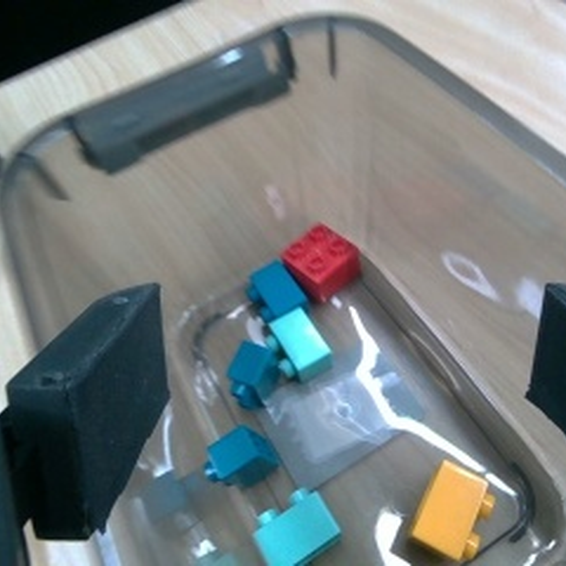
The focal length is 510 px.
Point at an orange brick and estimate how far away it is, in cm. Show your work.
Pixel: (449, 505)
Edge pixels: (422, 498), (474, 521)
Size in the image = sqrt((474 - 422)^2 + (521 - 498)^2) = 57 px
True size: about 2.1 cm
Distance = focal length * true size / size in the image = 510 * 2.1 / 57 = 18.8 cm
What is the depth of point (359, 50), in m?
0.215
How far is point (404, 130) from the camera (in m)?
0.219
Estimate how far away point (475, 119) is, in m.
0.182
